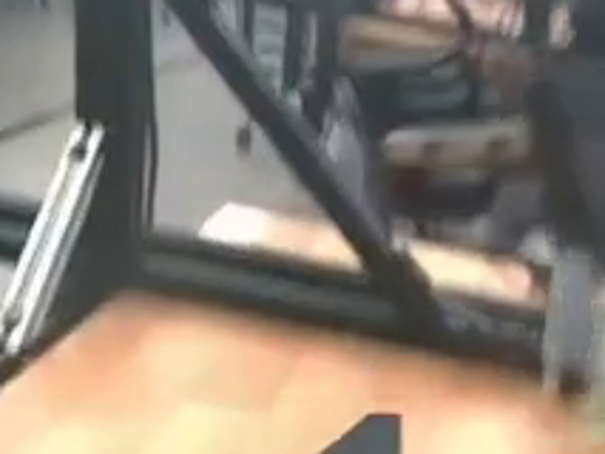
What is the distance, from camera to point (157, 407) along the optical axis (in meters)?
0.517

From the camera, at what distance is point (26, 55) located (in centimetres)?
446.3

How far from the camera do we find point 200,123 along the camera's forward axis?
345.8 centimetres

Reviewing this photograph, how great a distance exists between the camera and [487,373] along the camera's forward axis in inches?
22.93

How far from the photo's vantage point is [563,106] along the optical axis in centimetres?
22.6

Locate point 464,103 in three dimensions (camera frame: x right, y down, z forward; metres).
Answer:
(0.049, -0.037, 0.276)

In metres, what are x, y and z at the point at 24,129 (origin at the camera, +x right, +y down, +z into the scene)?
(-0.960, -0.336, 3.505)

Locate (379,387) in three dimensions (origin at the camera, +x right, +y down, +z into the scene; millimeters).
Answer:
(48, 98, 556)

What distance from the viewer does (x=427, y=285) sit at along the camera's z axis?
0.601m

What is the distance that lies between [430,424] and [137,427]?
161mm

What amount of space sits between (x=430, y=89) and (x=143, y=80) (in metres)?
0.353

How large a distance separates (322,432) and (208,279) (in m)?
0.172

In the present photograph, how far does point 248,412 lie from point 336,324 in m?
0.119

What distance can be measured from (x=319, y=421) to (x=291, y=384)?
4.1cm

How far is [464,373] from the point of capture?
0.580 metres

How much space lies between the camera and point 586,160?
0.215 meters

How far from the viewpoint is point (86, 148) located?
2.015 ft

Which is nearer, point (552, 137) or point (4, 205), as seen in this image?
point (552, 137)

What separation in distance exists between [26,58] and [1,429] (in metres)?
4.140
